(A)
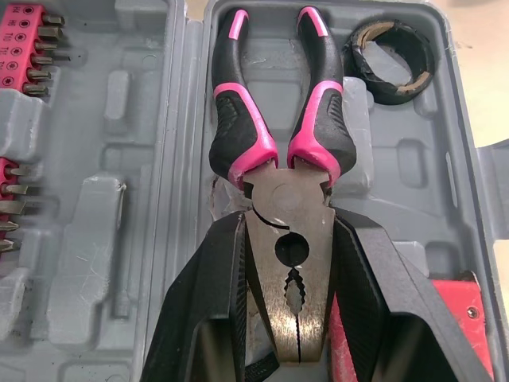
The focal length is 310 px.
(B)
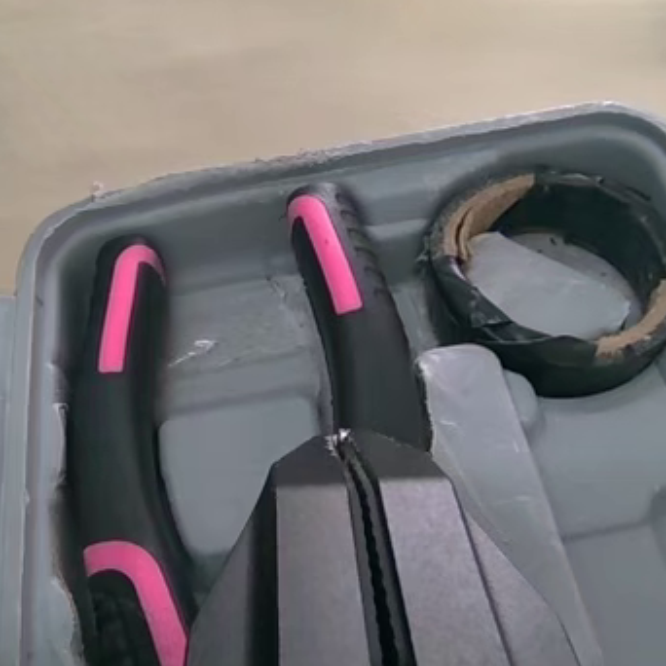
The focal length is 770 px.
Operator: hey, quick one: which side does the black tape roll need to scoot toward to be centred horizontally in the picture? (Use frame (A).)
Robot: left
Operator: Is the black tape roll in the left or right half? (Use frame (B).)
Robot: right
